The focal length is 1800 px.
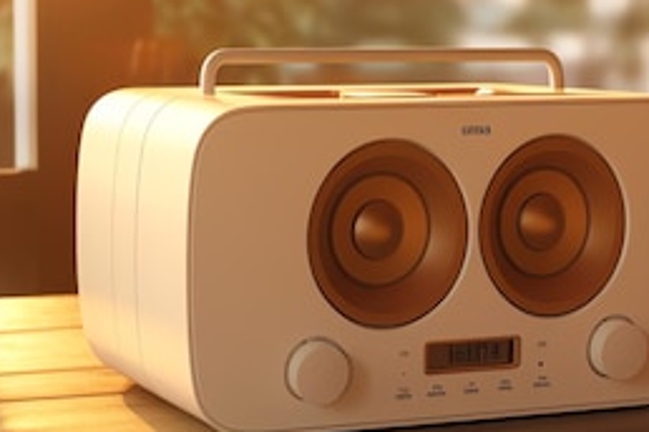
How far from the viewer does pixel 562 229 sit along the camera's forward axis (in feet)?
2.99

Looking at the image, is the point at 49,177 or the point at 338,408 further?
the point at 49,177

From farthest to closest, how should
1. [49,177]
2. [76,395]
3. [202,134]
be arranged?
[49,177] > [76,395] > [202,134]

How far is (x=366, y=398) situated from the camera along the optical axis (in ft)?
2.83

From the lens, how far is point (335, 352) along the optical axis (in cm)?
85

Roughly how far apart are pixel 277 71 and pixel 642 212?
91.5 inches

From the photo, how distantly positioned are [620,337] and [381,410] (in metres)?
0.13

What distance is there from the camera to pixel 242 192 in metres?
0.84

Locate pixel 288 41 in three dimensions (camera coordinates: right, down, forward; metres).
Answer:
(-0.06, -0.31, 3.22)

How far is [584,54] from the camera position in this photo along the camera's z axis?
3527 millimetres

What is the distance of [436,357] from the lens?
0.88 meters

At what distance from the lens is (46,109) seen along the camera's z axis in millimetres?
2943

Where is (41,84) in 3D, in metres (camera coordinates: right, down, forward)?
(-0.45, -0.21, 2.94)

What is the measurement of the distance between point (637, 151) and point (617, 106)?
0.09 feet

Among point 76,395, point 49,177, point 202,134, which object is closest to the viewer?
point 202,134

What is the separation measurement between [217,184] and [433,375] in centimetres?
14

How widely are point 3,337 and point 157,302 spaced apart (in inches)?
13.3

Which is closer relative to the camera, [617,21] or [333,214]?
[333,214]

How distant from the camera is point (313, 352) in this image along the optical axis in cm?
84

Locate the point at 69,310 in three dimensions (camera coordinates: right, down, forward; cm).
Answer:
(-19, 7, 135)

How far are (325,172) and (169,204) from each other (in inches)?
3.0

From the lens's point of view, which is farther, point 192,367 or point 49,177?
point 49,177

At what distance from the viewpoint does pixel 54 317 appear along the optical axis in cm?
131
